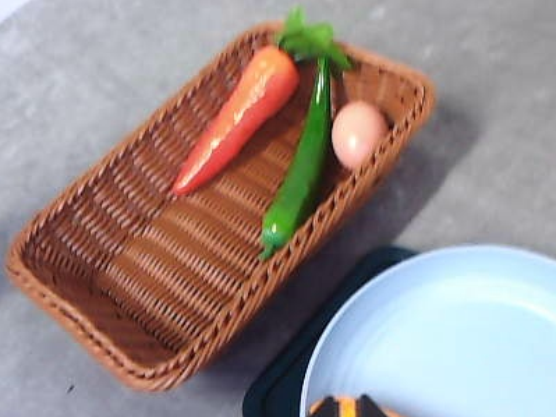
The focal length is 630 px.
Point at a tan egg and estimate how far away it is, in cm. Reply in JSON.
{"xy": [360, 135], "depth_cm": 46.2}
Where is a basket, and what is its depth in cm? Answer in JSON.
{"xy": [153, 267], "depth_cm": 48.6}
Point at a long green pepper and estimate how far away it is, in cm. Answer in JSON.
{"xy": [301, 168], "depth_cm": 46.6}
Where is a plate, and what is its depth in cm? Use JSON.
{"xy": [514, 350], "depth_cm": 38.9}
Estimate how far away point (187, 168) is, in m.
0.506
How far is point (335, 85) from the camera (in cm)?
50.6
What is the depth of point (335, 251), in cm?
46.8
